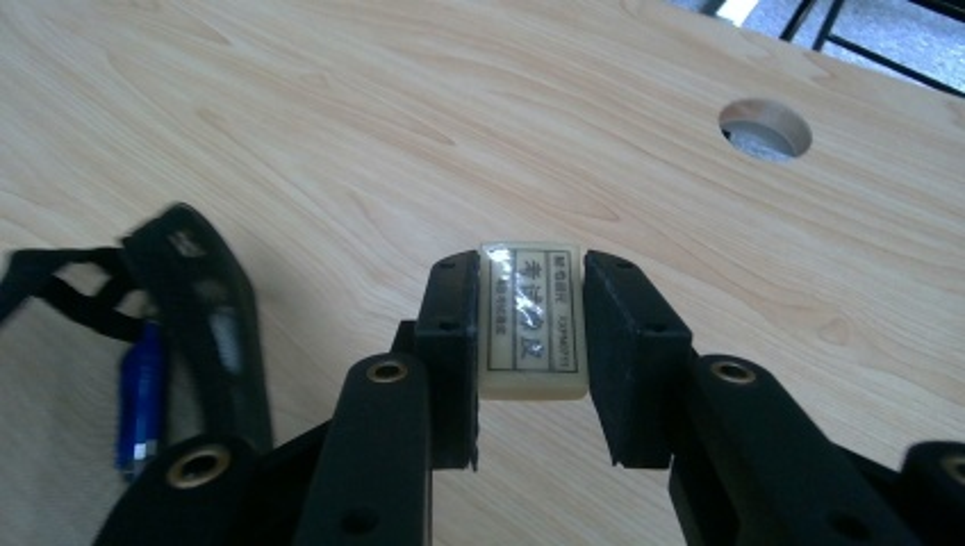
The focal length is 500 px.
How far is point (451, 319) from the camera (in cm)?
8.0
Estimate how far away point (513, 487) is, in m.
0.182
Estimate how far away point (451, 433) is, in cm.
8.0
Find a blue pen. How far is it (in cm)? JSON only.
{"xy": [142, 365], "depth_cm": 19.7}
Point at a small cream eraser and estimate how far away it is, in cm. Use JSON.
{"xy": [531, 283], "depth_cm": 10.2}
